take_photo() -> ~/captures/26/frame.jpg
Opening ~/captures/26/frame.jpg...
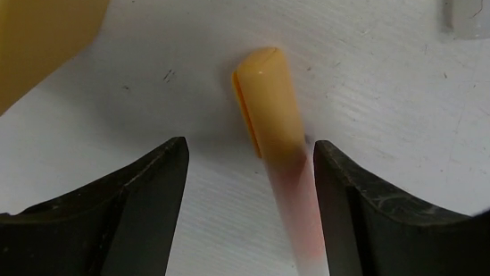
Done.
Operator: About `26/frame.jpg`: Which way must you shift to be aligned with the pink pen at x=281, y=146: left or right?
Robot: Should be right.
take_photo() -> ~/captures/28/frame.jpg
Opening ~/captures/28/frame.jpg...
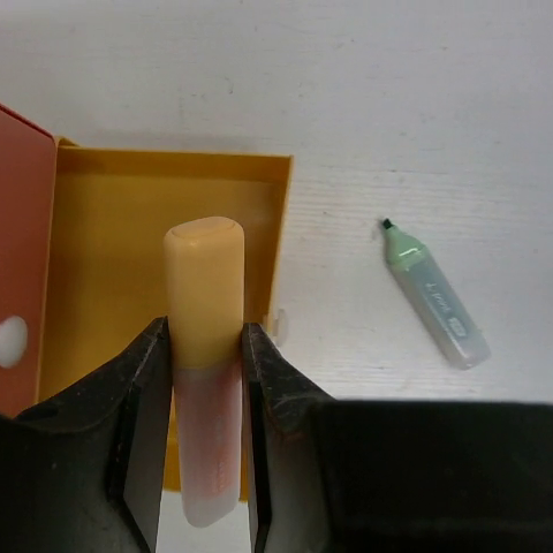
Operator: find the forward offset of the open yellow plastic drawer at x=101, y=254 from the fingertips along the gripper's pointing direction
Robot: Roughly 4.6 inches.
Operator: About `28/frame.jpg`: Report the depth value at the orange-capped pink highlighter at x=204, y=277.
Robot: It's 5.0 inches away.
